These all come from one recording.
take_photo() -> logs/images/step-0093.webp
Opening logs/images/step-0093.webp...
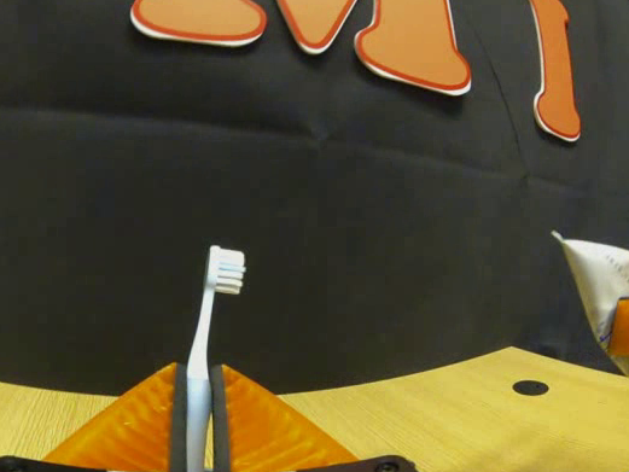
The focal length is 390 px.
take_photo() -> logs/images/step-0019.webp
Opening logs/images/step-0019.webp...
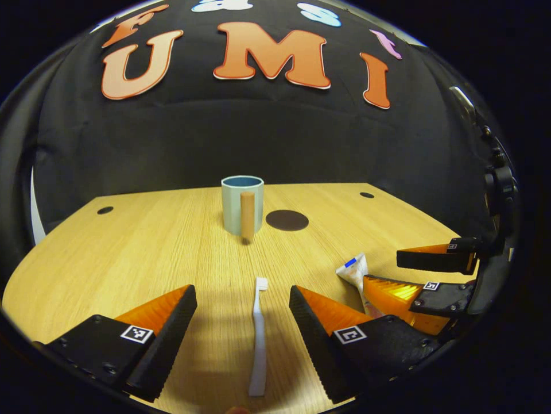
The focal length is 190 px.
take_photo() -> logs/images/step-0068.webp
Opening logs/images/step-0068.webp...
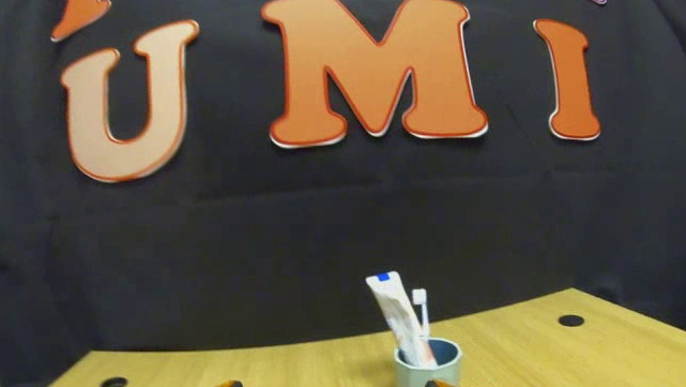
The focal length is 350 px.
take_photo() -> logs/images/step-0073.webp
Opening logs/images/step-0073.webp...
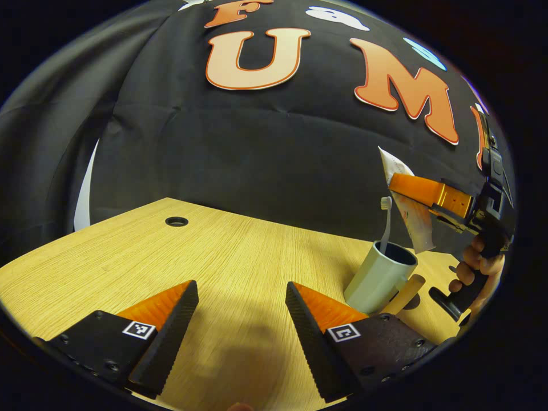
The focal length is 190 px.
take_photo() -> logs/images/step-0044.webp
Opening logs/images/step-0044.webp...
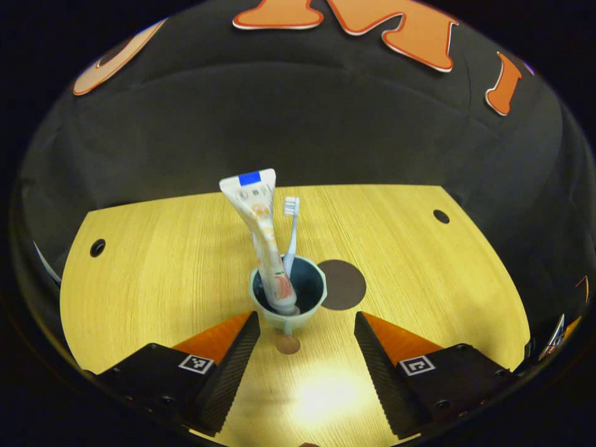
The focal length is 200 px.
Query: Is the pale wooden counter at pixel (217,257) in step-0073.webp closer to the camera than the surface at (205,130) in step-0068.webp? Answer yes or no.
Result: Yes.
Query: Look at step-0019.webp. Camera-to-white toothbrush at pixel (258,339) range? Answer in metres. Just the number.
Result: 0.146
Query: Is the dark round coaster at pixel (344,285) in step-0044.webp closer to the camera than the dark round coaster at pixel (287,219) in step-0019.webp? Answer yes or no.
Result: Yes.
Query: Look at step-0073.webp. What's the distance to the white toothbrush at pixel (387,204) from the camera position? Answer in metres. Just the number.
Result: 0.226
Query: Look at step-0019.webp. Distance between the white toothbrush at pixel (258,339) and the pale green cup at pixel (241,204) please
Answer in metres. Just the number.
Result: 0.215
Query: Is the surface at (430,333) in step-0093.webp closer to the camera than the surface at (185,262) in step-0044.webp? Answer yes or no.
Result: No.
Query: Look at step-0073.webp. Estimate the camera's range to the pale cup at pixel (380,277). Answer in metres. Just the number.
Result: 0.196
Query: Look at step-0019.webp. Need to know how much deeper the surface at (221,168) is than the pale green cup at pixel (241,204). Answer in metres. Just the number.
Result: 0.273
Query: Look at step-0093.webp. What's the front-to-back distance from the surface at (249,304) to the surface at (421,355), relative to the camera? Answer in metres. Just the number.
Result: 0.106
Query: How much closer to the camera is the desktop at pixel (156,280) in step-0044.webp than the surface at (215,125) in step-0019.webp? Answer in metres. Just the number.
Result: 0.228
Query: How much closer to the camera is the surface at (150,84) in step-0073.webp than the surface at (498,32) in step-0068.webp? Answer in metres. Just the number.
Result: 0.260
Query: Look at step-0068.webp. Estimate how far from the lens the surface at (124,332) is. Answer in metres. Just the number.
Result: 0.546
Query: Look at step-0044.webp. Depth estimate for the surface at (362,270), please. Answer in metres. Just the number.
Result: 0.293
